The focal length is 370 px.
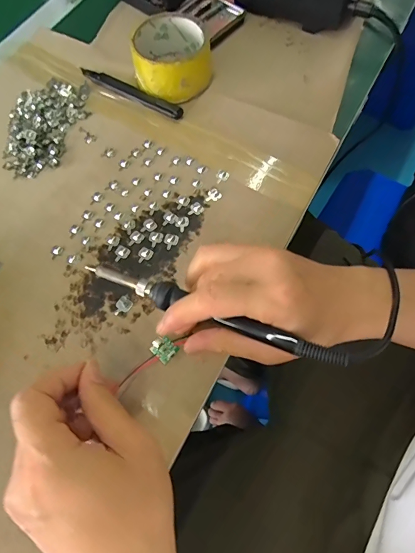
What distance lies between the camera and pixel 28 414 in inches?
7.99

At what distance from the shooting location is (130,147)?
398 mm

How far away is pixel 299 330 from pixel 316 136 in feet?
0.775

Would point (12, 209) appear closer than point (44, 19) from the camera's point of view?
Yes

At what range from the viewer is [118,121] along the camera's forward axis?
1.352ft

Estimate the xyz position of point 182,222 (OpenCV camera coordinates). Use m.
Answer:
(-0.024, -0.051, 0.359)

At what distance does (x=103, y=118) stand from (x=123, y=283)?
0.734ft

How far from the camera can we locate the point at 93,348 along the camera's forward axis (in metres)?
0.314

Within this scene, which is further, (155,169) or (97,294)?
(155,169)

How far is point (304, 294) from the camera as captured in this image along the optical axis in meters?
0.249

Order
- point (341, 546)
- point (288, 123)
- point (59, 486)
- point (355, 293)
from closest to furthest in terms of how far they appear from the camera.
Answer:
1. point (59, 486)
2. point (355, 293)
3. point (341, 546)
4. point (288, 123)

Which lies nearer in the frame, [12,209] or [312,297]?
[312,297]

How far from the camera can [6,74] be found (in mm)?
446

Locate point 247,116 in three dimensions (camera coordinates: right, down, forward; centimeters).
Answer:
(4.4, -17.6, 41.3)

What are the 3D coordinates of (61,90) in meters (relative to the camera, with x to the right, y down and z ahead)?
(-0.167, -0.212, 0.428)

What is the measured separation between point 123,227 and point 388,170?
1390 millimetres

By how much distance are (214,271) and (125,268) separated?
103 millimetres

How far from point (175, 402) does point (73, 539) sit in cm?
12.3

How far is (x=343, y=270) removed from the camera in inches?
11.90

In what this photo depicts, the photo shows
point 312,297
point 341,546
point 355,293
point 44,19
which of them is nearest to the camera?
point 312,297

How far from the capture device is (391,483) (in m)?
0.329

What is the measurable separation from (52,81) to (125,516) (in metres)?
0.453

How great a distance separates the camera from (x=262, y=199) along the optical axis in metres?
0.370
